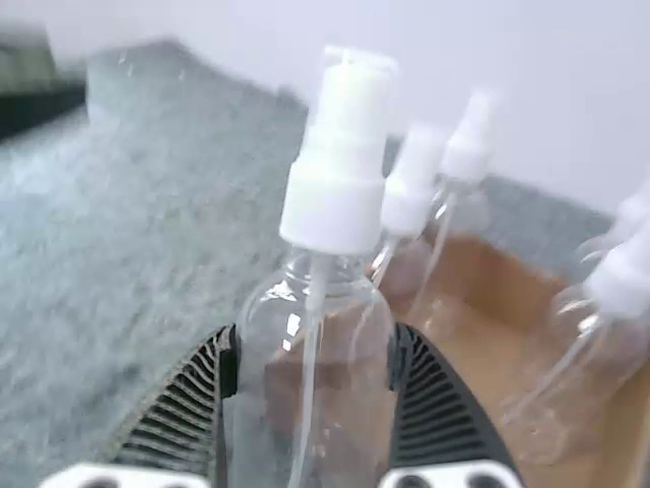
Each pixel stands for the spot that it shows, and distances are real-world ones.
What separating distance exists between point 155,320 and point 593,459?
11.54 inches

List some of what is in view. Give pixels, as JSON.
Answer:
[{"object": "clear bottle", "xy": [318, 295]}]

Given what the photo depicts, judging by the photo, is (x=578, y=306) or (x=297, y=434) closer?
(x=297, y=434)

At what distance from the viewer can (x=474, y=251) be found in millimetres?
297

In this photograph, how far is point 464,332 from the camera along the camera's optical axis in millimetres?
347

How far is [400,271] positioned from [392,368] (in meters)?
0.11

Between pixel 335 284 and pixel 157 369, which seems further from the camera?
pixel 157 369

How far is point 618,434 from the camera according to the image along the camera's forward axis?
263mm

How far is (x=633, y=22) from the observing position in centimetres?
38.2

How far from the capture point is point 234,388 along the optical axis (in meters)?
0.12

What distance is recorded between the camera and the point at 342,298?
113 mm

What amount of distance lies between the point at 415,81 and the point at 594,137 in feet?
0.64

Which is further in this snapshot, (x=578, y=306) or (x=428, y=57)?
(x=428, y=57)

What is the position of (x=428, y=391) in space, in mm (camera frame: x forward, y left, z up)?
(100, -20, -32)

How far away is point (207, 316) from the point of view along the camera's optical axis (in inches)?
12.86

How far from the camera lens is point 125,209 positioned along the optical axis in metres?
0.41

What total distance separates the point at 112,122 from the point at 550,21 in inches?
18.37

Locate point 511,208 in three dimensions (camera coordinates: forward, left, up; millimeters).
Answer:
(492, -190, 39)
